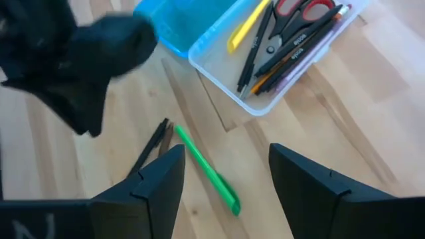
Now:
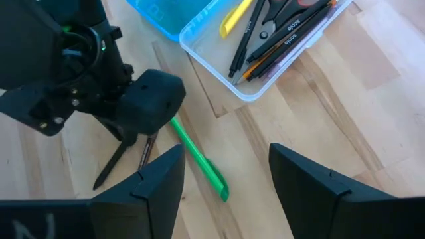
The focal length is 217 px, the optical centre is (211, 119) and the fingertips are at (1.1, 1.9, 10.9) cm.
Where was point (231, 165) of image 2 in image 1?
[242, 179]
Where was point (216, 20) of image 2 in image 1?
[223, 37]
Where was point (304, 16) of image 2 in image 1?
[310, 31]
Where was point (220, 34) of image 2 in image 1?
[228, 50]
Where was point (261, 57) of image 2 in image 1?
[269, 71]
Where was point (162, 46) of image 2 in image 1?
[171, 63]
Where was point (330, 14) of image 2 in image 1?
[336, 28]
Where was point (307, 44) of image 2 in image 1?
[314, 58]
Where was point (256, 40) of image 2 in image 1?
[263, 55]
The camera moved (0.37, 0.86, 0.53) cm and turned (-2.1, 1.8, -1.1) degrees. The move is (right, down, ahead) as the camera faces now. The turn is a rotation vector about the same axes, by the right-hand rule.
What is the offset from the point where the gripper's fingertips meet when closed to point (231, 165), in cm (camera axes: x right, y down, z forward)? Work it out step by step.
Same point in image 1: (242, 179)
Lens distortion: small
Corrected for the turn = (242, 179) rotated by (2.1, -1.8, 1.1) degrees = (234, 171)
Disparity in y = 171 - 165 = 6 px, too small to triangulate
Depth by eye ≈ 26.4 cm
Right of the camera = (x - centre x) × depth / focal length = (231 - 211) × 26.4 / 217 = 2.4 cm
Down from the camera = (y - centre y) × depth / focal length = (165 - 119) × 26.4 / 217 = 5.6 cm
Offset = (right, down, depth) - fingertips = (2.4, 5.6, 26.4) - (1.1, 1.9, 10.9) = (1.3, 3.7, 15.5) cm
Would closing now pinch that exact spot? no
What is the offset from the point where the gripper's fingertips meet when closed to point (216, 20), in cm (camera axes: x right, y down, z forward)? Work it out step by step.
Same point in image 1: (223, 37)
Lens distortion: small
Corrected for the turn = (223, 37) rotated by (2.1, -1.8, 1.1) degrees = (218, 28)
Disparity in y = 28 - 20 = 8 px, too small to triangulate
Depth by eye ≈ 30.7 cm
Right of the camera = (x - centre x) × depth / focal length = (216 - 211) × 30.7 / 217 = 0.7 cm
Down from the camera = (y - centre y) × depth / focal length = (20 - 119) × 30.7 / 217 = -14.0 cm
Offset = (right, down, depth) - fingertips = (0.7, -14.0, 30.7) - (1.1, 1.9, 10.9) = (-0.4, -15.9, 19.8) cm
Would closing now pinch that exact spot? no
